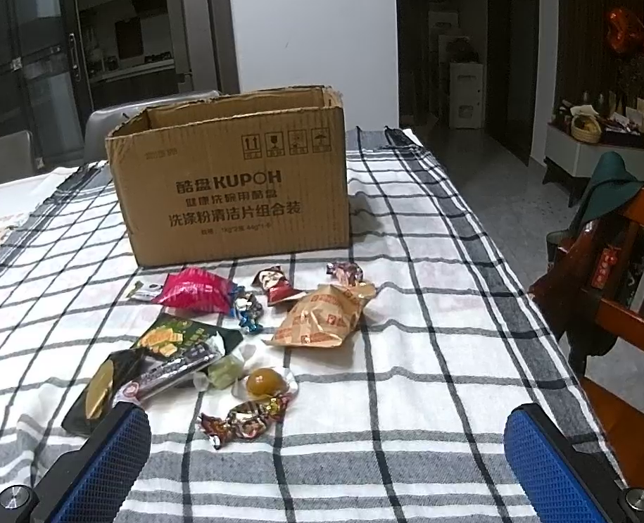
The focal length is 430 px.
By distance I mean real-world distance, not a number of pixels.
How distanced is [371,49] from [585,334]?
128.7cm

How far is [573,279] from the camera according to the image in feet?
1.696

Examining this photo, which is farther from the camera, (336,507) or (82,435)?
(82,435)

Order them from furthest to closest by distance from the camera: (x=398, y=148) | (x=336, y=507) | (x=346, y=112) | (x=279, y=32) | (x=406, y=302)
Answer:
(x=346, y=112)
(x=279, y=32)
(x=398, y=148)
(x=406, y=302)
(x=336, y=507)

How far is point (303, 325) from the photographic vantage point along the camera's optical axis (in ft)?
1.047

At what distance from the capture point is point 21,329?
37.1cm

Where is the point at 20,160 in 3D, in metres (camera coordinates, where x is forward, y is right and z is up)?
(0.898, -0.773, 0.267)

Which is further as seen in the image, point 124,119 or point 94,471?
point 124,119

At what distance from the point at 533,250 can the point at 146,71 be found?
320.2 cm

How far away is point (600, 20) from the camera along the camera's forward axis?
73.93 inches

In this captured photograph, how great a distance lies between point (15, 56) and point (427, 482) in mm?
2204

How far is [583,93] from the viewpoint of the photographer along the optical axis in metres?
2.144

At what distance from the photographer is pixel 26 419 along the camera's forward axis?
25.9cm

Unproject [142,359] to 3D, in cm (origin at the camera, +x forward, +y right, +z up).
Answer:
(32.9, -14.8, -7.9)

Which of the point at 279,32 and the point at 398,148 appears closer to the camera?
the point at 398,148

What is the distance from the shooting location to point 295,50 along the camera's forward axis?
4.781 ft

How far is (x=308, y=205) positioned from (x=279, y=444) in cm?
24.0

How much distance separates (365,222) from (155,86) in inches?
135.97

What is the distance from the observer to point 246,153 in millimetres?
391

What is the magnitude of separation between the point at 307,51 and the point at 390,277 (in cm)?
132.1

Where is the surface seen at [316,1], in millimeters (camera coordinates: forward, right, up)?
(1359, -23, 932)

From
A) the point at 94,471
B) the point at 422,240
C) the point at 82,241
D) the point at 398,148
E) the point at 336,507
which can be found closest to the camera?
the point at 94,471

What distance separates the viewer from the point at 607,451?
0.216 meters
